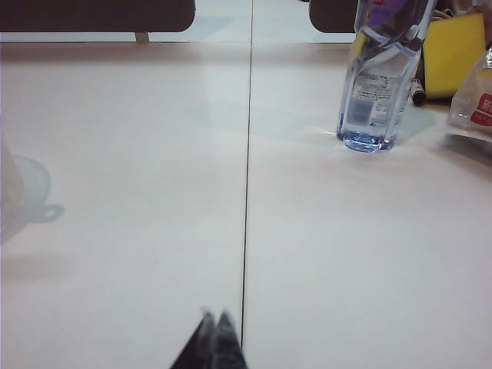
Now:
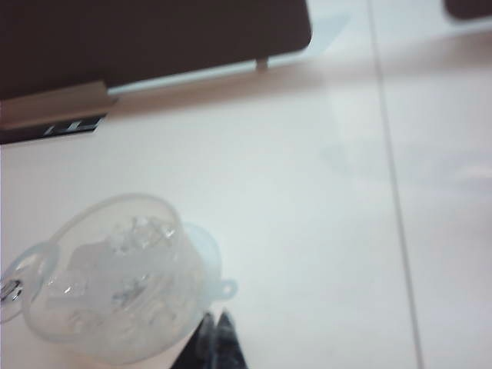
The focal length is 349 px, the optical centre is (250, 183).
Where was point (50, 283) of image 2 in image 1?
out of view
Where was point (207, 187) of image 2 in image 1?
[52, 127]
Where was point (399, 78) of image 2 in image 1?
[267, 65]
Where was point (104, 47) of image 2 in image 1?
out of view
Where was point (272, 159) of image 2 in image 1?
[135, 109]
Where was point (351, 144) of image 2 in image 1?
[216, 105]
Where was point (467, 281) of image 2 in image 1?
[298, 203]
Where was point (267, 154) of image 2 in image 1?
[131, 105]
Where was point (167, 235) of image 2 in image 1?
out of view
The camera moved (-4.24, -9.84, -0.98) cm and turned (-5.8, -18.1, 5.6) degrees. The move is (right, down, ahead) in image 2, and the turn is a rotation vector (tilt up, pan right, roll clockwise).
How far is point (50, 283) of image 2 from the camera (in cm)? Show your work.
Same point in image 1: out of view, so can't triangulate
Depth: about 33.7 cm
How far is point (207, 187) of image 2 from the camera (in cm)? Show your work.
Same point in image 1: (52, 127)
Lens distortion: small
Without the rotation = (52, 127) rotated by (5.8, 18.1, -5.6) degrees = (171, 111)
Parallax in y = 111 - 187 = -76 px
Pixels from centre = 111 - 183 = -72 px
Depth = (focal length * move down - pixels from centre * move ahead) / parallax = (349 * (-9.84) - (-72) * (-0.98)) / (-76) = (-3434.16 - 70.56) / (-76) = -3504.72 / (-76) = 46.1 cm
